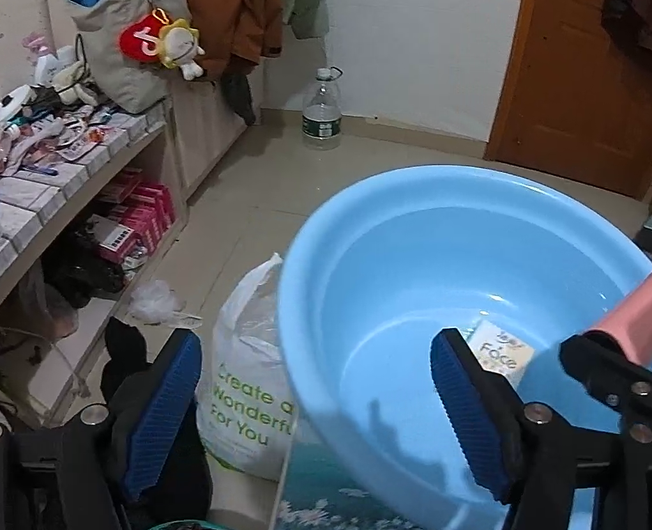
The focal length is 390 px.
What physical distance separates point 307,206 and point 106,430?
1257 mm

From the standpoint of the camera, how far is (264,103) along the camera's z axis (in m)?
1.64

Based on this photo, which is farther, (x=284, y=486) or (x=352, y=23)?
(x=352, y=23)

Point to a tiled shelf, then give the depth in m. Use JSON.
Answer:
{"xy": [62, 188], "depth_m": 0.613}

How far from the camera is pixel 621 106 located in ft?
4.03

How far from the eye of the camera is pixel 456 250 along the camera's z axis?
11.72 inches

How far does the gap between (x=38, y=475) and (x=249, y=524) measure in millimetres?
731

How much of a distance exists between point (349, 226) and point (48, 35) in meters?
1.18

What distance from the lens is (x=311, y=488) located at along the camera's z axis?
20.6 centimetres

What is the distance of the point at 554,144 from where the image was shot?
1.45m

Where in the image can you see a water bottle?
(322,112)

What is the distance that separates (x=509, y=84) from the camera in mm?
1330

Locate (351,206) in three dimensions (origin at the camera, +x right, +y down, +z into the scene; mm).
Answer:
(16, -37, 249)

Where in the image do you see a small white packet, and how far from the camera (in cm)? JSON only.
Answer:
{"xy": [499, 351], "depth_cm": 24.6}

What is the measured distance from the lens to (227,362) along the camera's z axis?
24.09 inches

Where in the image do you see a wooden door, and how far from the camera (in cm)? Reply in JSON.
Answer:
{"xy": [592, 22], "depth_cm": 104.3}

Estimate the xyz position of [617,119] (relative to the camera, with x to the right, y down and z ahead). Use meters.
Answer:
(1.278, -0.595, 1.272)

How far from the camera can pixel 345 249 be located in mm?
247

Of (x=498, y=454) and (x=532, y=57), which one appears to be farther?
(x=532, y=57)

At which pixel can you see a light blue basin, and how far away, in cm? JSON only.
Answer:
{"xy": [407, 259], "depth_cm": 29.1}

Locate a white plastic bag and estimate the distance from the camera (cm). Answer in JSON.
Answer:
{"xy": [247, 374], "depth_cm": 59.6}

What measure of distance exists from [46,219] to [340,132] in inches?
47.78

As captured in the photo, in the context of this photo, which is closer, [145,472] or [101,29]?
[145,472]
